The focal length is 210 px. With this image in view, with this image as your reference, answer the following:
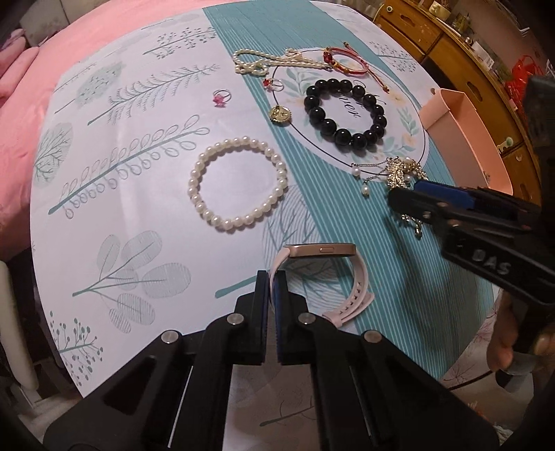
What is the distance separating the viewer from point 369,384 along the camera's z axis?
0.157 feet

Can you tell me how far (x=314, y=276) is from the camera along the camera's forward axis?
0.488ft

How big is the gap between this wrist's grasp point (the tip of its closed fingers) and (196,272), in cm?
5.4

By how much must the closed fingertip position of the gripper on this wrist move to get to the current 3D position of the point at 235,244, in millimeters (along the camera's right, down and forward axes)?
(-26, -17, 17)

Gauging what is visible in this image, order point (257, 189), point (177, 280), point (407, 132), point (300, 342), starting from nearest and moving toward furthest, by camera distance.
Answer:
point (300, 342), point (177, 280), point (257, 189), point (407, 132)

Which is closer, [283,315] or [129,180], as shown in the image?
[283,315]

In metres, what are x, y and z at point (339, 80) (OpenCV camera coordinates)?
(0.078, -0.160, 0.203)

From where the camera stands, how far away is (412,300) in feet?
0.499

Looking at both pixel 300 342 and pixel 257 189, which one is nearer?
pixel 300 342

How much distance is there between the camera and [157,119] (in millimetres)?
164

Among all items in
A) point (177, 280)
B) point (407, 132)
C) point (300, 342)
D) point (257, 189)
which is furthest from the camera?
point (407, 132)

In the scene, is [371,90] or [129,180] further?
[371,90]

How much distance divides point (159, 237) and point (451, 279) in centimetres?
28.0

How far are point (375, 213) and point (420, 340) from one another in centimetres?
13.6

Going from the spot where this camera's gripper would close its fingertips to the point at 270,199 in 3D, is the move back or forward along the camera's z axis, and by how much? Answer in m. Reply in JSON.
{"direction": "forward", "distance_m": 0.023}

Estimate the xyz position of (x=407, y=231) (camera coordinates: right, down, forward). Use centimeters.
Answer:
(12.4, 1.2, 16.7)

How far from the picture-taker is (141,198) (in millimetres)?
146

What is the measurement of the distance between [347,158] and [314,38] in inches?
8.45

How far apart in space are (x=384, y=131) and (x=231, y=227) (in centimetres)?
17.1

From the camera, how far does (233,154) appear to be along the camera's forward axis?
163 mm

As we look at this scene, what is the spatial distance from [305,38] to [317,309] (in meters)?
0.333

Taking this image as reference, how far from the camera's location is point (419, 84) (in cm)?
23.7

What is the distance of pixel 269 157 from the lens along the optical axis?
16.6 centimetres

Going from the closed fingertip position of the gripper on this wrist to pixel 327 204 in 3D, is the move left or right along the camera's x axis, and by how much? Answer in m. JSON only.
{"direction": "right", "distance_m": 0.043}

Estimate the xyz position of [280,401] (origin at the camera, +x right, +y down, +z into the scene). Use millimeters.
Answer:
(6, 143, 121)

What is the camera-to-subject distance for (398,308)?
0.149m

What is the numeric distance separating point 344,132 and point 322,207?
7.0 centimetres
